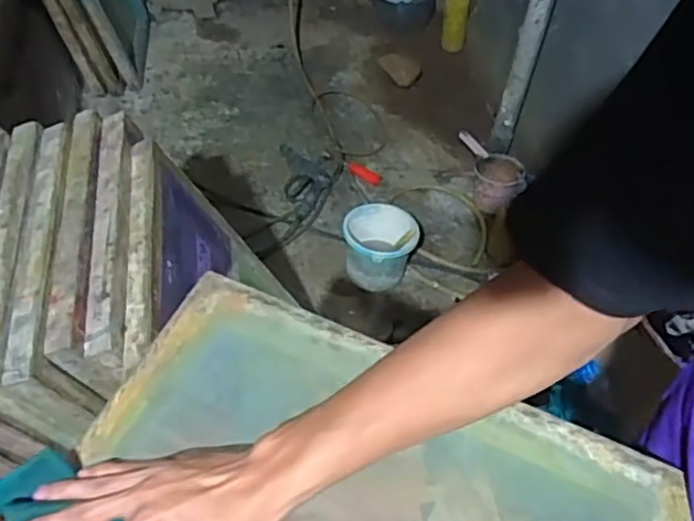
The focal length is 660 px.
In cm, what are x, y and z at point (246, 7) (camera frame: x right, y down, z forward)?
(-41.7, -105.1, 273.6)

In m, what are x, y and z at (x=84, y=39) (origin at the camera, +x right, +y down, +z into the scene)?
(-0.846, -0.713, 2.129)

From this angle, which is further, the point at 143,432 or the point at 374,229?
the point at 374,229

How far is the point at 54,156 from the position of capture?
995 mm

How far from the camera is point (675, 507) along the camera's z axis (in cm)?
51.1

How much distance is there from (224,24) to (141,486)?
247.6cm

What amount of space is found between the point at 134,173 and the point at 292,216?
904 millimetres

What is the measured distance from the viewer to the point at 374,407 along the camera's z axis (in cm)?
42.2

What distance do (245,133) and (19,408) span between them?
1473mm

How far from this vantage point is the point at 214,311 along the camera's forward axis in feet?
1.96

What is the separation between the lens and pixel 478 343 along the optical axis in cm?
40.3

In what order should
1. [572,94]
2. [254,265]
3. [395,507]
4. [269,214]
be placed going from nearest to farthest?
[395,507] < [254,265] < [572,94] < [269,214]

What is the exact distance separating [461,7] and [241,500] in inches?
85.98

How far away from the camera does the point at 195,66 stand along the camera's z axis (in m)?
2.40

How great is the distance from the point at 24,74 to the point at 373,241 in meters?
1.07

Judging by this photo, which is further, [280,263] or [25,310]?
[280,263]

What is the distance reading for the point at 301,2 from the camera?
8.243 feet

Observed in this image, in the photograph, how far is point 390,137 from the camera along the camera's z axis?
217.1 centimetres

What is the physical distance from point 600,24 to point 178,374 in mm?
1373

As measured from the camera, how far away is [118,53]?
2.27m

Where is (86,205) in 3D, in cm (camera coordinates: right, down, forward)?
(-36.9, -7.7, 93.6)

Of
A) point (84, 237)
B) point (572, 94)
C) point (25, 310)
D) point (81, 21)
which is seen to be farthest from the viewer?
point (81, 21)

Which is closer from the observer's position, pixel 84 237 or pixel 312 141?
pixel 84 237
